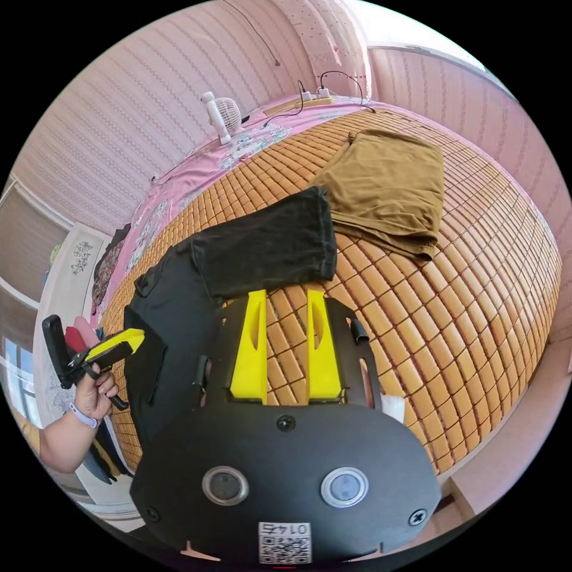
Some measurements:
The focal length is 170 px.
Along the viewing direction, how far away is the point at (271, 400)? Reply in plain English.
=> Its depth is about 7.5 in.
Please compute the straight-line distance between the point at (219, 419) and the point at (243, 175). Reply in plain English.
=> Around 21.0 in.
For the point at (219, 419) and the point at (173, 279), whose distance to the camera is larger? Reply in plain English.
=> The point at (173, 279), by depth.
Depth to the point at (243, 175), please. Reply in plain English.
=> Depth: 16.0 in.
